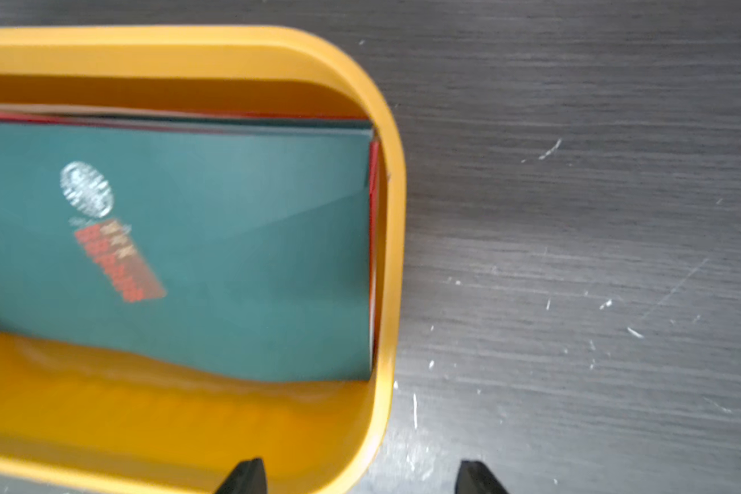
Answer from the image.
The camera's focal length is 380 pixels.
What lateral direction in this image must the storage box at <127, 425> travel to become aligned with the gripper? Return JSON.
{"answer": "right"}
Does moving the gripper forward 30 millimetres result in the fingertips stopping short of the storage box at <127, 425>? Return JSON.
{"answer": true}
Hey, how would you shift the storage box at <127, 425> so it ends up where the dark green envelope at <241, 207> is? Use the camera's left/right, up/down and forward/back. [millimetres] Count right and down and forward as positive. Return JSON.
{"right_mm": 69, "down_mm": -91, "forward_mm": -45}
